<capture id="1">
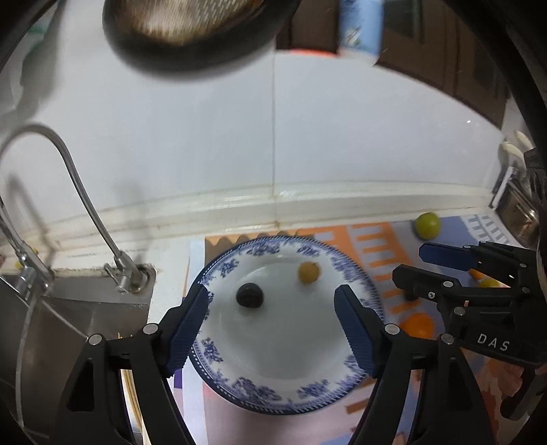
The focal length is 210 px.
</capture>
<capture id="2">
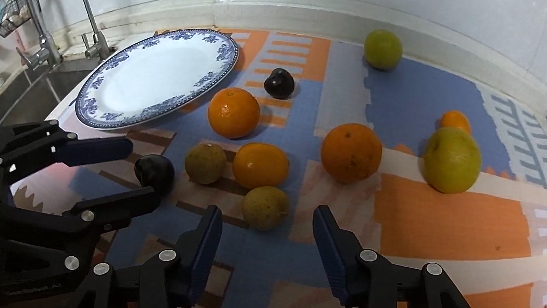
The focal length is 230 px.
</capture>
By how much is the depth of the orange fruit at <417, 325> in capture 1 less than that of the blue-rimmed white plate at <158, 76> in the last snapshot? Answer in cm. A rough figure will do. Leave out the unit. 9
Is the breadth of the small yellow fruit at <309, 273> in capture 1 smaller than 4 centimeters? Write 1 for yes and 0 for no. 1
